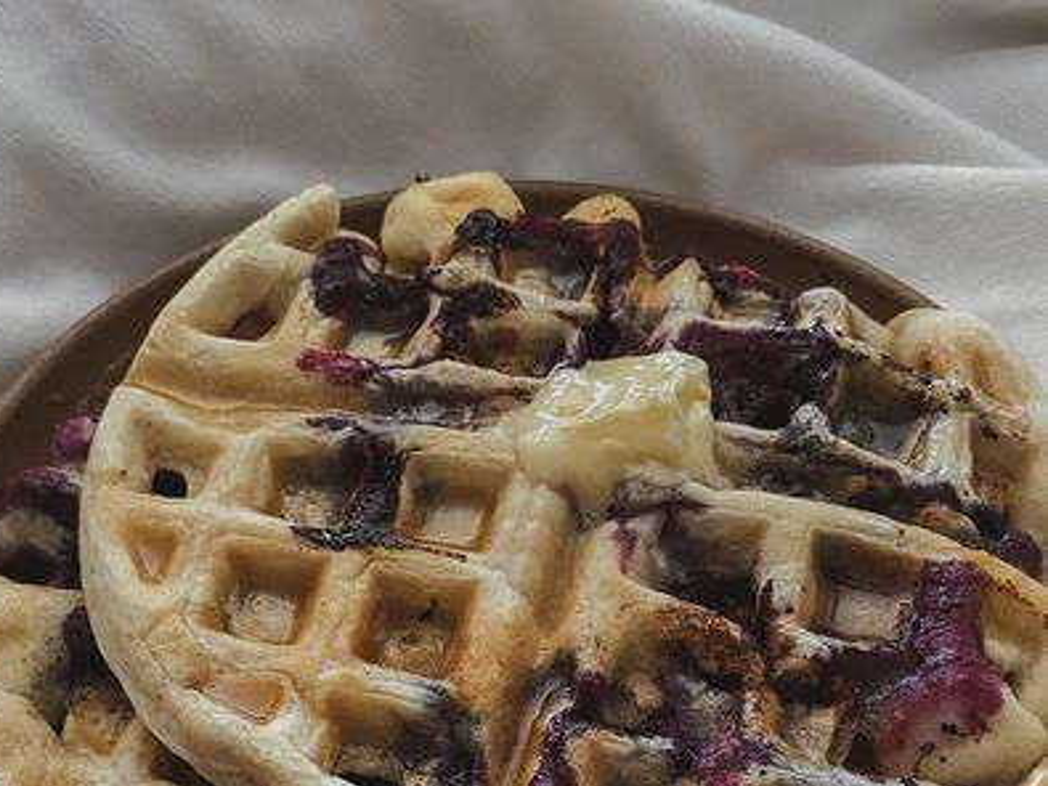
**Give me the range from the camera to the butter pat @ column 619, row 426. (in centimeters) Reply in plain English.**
From the viewpoint of this photo, the butter pat @ column 619, row 426 is 55 cm away.

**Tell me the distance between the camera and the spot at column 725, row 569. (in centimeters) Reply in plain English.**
The photo places the spot at column 725, row 569 at a depth of 55 cm.

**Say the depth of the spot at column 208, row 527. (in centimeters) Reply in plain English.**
The z-distance from the camera to the spot at column 208, row 527 is 56 cm.

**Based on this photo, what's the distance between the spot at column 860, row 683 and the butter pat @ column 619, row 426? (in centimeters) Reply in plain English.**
The distance of the spot at column 860, row 683 from the butter pat @ column 619, row 426 is about 6 cm.

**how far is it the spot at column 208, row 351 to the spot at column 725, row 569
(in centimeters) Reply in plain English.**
In the real scene, the spot at column 208, row 351 and the spot at column 725, row 569 are separated by 11 cm, point to point.

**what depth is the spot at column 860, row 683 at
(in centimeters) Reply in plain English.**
Along the camera's viewing axis, the spot at column 860, row 683 is 54 cm out.

